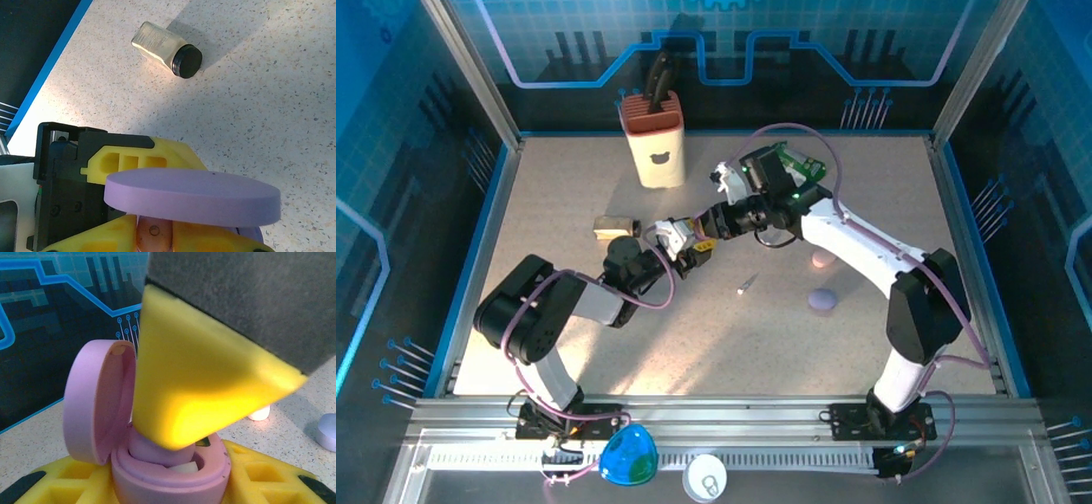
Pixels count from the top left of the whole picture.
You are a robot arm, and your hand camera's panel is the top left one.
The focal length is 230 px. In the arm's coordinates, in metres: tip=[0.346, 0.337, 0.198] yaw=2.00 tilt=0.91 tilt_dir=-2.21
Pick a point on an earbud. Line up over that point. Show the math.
Earbud: pixel (153, 239)
Going straight down, the gripper lands at: (154, 226)
Error right in the image ~ 0.002 m
Error up in the image ~ -0.004 m
Image right, in the arm's axes = (cos(yaw), sin(yaw)) = (cos(2.00), sin(2.00)) = (-0.416, 0.909)
Image up, in the arm's axes = (-sin(yaw), cos(yaw)) = (-0.909, -0.416)
Move = error right * image right + error up * image up = 0.002 * (-0.416, 0.909) + (-0.004) * (-0.909, -0.416) = (0.003, 0.003) m
Goal = tip + move = (0.346, 0.337) + (0.003, 0.003) = (0.349, 0.340) m
Length of the move = sqrt(0.003**2 + 0.003**2) = 0.004 m
Already lined up (within 0.02 m)? 0.004 < 0.02, so yes
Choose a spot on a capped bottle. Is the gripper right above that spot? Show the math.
Capped bottle: pixel (165, 49)
Going straight down, the gripper lands at: (154, 226)
Error right in the image ~ -0.065 m, after correcting for the viewing angle (in raw pixels, the point is right of the landing spot)
Error up in the image ~ 0.212 m
Image right, in the arm's axes = (cos(yaw), sin(yaw)) = (cos(2.00), sin(2.00)) = (-0.416, 0.909)
Image up, in the arm's axes = (-sin(yaw), cos(yaw)) = (-0.909, -0.416)
Move = error right * image right + error up * image up = -0.065 * (-0.416, 0.909) + 0.212 * (-0.909, -0.416) = (-0.166, -0.147) m
Goal = tip + move = (0.346, 0.337) + (-0.166, -0.147) = (0.180, 0.190) m
Length of the move = sqrt((-0.166)**2 + (-0.147)**2) = 0.222 m
Lined up (within 0.02 m)? 0.222 >= 0.02, so no
